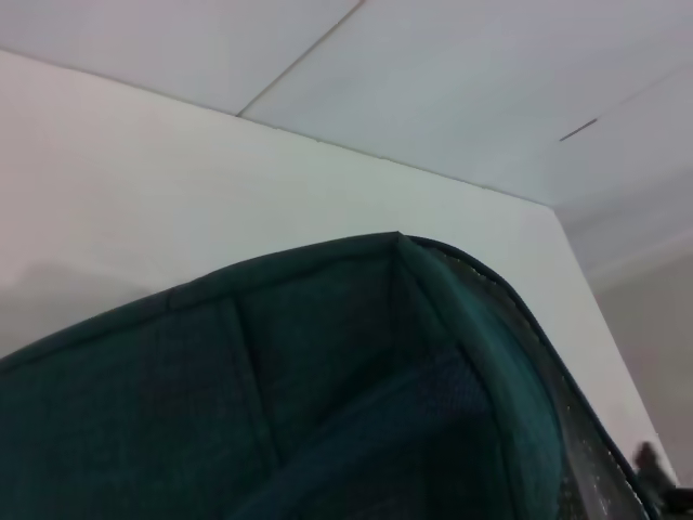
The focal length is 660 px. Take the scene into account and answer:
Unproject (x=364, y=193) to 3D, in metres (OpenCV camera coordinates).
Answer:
(0.022, -0.063, 0.590)

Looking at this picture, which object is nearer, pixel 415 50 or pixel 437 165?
pixel 415 50

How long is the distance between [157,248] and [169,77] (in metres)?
0.119

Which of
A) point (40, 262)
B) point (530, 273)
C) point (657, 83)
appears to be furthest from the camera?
point (530, 273)

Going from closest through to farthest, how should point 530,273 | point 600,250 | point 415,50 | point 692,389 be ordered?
point 415,50 < point 530,273 < point 600,250 < point 692,389

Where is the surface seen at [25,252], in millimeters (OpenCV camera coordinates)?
(-156, -5, 330)

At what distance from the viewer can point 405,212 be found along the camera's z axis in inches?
24.76

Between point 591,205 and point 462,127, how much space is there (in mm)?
431

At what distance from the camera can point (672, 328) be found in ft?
4.967

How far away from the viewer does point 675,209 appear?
1114 millimetres

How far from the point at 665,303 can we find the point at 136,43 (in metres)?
1.437

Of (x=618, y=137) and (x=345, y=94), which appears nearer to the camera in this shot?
(x=345, y=94)

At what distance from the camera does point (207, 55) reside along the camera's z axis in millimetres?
421

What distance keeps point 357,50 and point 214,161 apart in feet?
0.412

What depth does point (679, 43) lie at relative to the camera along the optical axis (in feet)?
1.887

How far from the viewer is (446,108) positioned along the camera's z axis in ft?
1.887

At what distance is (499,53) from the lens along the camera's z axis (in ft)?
1.684

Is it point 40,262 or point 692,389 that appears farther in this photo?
point 692,389

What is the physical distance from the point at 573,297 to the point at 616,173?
17.2cm

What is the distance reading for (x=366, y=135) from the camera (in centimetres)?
58.2

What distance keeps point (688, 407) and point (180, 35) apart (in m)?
1.490

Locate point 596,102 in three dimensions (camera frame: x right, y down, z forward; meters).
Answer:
(0.249, -0.157, 0.647)

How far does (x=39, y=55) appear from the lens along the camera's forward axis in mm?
382
